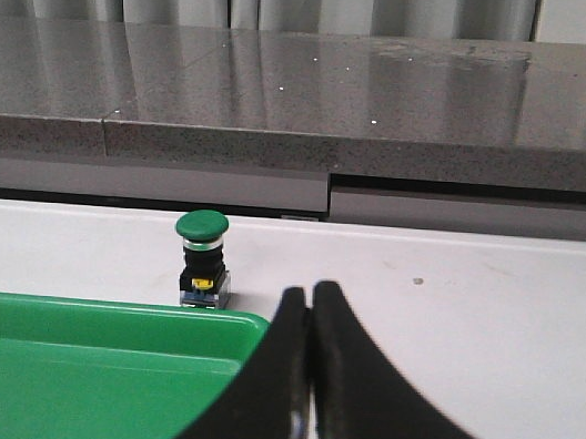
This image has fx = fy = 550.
Along the line the hand is pointing, how far ahead of the fingertips does the green button lie, in centimetres? Roughly is fine. about 26 cm
tool tip to the green tray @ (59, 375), distance please
(in centimetres) Roughly is fine. about 31 cm
Is the green button left or right of the gripper, and by how much, in centimetres? Roughly is fine. 8 cm left
